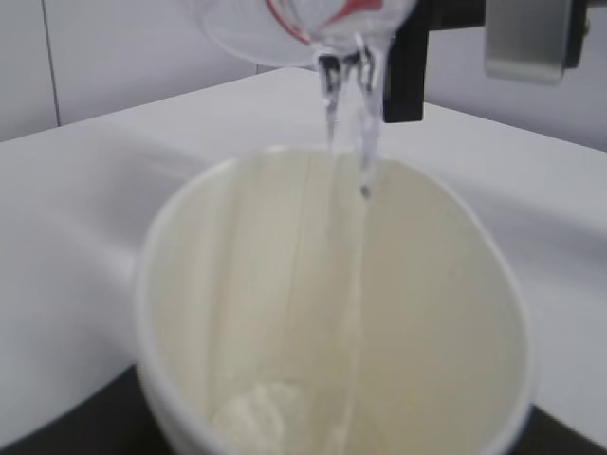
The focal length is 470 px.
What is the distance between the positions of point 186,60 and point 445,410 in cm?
52.6

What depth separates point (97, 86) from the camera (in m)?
0.44

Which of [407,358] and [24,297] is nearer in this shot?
[407,358]

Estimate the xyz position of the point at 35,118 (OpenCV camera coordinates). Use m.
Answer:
(-0.227, -0.080, 0.399)

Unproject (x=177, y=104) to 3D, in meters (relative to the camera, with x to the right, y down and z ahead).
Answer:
(-0.130, -0.111, 0.483)

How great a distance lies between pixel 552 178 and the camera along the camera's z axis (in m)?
0.46

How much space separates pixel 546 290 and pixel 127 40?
0.42 m

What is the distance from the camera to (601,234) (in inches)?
14.38

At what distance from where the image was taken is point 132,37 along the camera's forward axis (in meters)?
0.46

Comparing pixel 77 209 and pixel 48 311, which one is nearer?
pixel 48 311

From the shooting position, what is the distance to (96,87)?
44.2 cm

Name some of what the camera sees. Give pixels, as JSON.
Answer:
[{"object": "stream", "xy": [355, 142]}, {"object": "cup", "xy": [332, 312]}]

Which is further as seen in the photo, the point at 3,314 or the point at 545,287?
the point at 545,287

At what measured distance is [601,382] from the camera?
22.7 cm

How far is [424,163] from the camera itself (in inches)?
17.49

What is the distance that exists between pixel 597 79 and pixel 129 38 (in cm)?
53.3

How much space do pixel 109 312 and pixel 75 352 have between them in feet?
0.09

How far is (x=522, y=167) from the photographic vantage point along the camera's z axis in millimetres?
473
